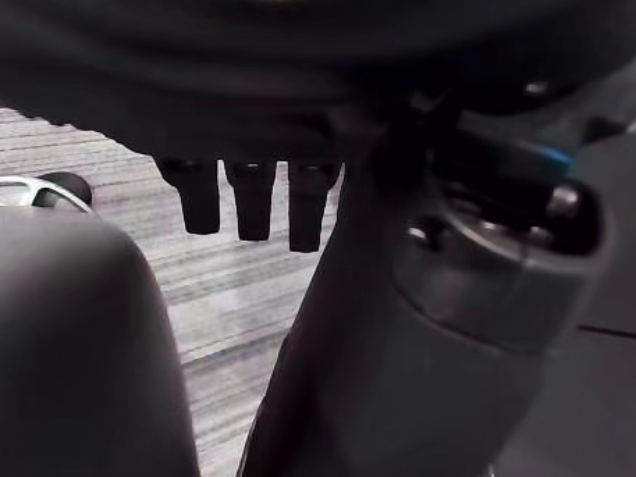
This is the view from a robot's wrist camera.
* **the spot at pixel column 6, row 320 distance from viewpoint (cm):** 8.9
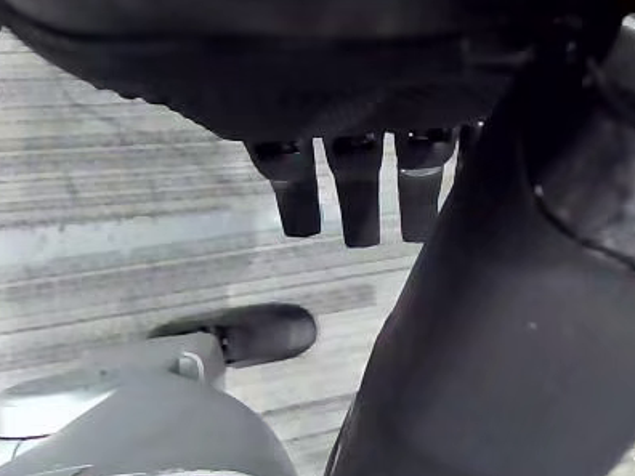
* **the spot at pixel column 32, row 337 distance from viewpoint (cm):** 59.8
